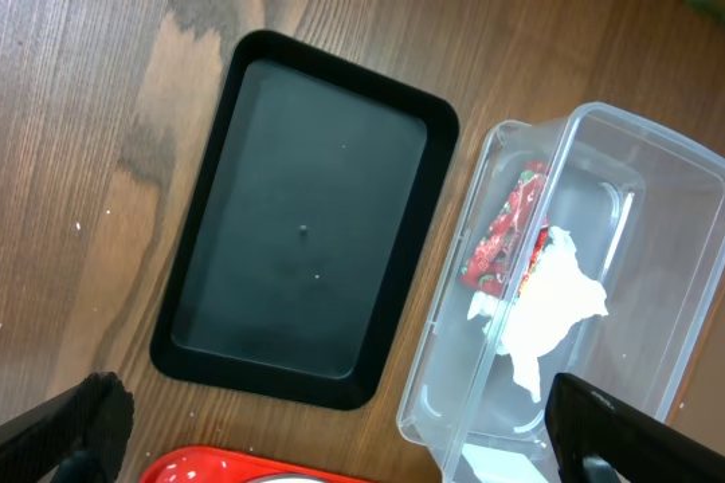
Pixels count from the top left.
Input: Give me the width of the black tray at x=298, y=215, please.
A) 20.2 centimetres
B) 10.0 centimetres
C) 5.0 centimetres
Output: A)
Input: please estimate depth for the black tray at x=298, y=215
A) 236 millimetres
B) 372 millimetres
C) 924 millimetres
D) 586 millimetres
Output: B)
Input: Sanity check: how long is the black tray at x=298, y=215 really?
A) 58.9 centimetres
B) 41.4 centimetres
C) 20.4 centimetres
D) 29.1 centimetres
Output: D)
